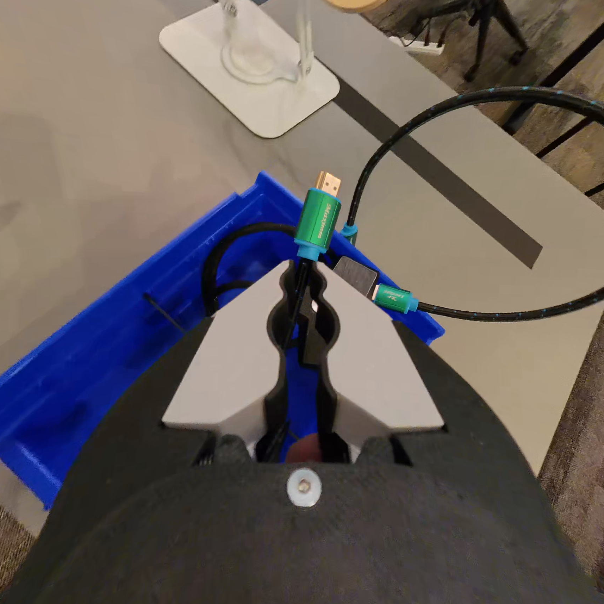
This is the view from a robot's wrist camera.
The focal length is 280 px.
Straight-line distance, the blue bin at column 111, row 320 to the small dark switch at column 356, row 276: 19.2 cm.
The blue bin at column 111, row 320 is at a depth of 22.4 cm.
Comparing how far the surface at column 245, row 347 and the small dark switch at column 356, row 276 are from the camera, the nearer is the surface at column 245, row 347.
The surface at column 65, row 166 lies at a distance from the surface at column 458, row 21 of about 226.3 cm.
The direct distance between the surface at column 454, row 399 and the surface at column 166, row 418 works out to 6.9 cm.
